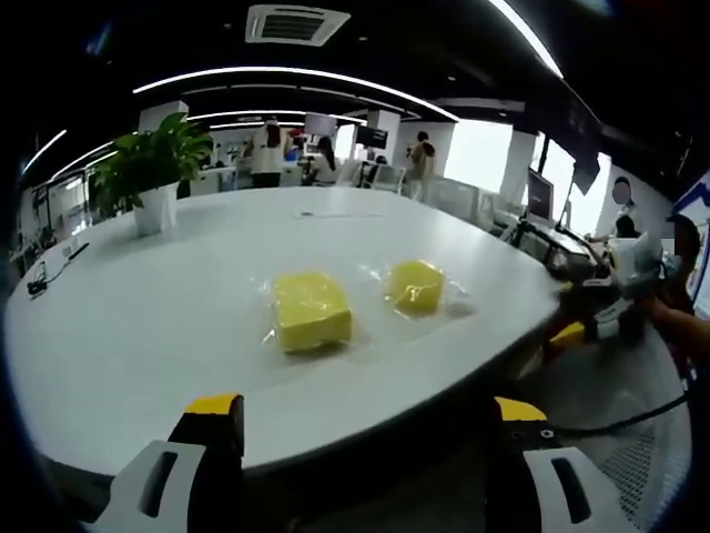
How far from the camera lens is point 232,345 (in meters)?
0.212

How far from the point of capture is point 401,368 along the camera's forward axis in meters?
0.228

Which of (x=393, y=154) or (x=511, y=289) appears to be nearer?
(x=511, y=289)

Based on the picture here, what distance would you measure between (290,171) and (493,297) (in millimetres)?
3211

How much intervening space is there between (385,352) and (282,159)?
9.187ft

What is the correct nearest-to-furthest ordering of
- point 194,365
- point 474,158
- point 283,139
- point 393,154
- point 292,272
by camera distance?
point 194,365, point 292,272, point 283,139, point 474,158, point 393,154

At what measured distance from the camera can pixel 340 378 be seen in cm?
20.7

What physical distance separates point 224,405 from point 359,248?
0.423 metres

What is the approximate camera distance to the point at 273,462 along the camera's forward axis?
0.126 metres

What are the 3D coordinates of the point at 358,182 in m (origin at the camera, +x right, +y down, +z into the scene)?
(-0.130, -1.656, 3.370)

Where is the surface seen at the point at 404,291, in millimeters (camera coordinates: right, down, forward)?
(49, 2, 308)

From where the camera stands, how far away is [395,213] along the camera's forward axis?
2.669ft

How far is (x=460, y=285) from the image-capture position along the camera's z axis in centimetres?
40.5

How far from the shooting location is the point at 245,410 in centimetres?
15.7

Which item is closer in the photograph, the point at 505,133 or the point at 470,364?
the point at 470,364

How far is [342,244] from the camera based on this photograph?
1.569 feet

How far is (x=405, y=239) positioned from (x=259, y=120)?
6.658 m
